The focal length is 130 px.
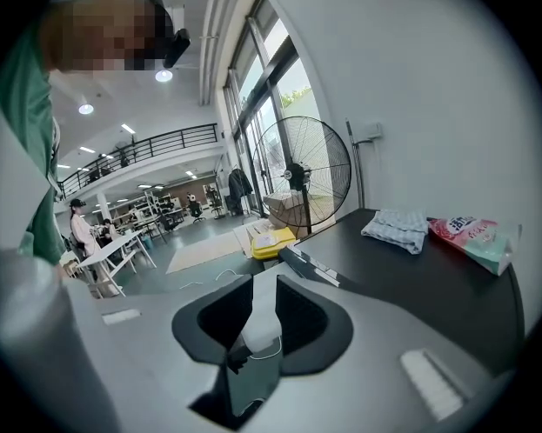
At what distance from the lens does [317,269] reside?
0.956 feet

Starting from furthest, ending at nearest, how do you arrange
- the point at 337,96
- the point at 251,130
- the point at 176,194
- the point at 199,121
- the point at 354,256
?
1. the point at 176,194
2. the point at 199,121
3. the point at 251,130
4. the point at 337,96
5. the point at 354,256

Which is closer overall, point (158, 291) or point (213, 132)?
point (158, 291)

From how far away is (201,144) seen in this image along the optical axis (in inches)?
154.82

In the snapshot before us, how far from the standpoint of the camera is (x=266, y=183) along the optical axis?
2617mm

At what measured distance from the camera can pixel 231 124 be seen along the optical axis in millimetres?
3393

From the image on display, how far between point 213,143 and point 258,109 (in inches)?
109.35

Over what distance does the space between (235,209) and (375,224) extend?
4.206 m

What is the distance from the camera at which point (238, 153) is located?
366.3 centimetres

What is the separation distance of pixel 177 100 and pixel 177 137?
4.961 ft

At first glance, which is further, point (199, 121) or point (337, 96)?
point (199, 121)

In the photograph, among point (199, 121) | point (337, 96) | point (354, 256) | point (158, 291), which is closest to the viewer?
point (354, 256)

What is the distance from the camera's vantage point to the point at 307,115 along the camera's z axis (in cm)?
124.9

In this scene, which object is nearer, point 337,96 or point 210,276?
point 337,96

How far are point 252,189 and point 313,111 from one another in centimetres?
253.2

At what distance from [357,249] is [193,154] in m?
5.213

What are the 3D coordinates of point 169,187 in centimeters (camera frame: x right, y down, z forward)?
(-482.6, -135.1, 519.4)

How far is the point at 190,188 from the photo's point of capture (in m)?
5.587

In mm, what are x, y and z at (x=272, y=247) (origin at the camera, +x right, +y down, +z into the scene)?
(13, 229, 965)

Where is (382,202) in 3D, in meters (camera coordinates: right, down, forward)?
(0.686, -0.082, 0.676)

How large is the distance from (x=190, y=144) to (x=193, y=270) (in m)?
4.296

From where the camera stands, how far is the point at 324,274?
271mm

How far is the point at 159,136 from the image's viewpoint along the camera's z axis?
3.287m
